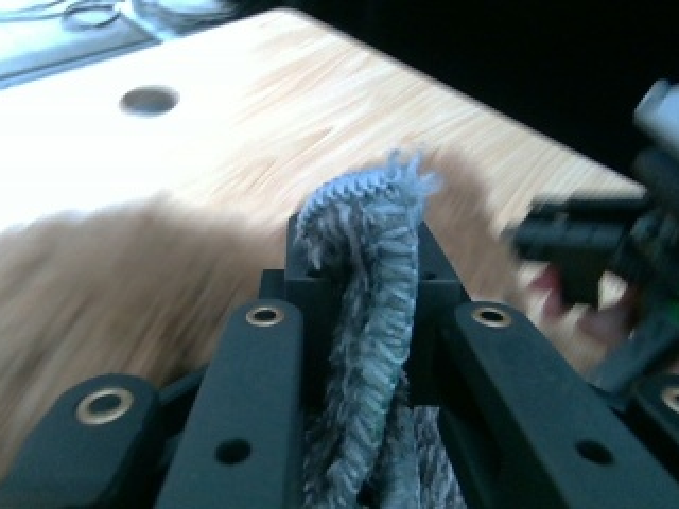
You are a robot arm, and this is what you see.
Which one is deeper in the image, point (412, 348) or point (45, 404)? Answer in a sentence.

The farther one is point (45, 404).

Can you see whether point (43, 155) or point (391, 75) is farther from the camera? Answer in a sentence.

Point (391, 75) is further away.

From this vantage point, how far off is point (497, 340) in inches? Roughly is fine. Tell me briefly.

Depth: 3 inches.

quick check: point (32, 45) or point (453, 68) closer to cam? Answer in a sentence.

Point (453, 68) is the nearer one.

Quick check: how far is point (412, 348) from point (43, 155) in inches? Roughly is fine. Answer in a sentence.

The distance is about 14 inches.

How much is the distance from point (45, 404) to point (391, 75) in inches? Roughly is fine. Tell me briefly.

~17 inches

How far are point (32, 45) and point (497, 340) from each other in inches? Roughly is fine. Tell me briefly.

Straight line: 81 inches.

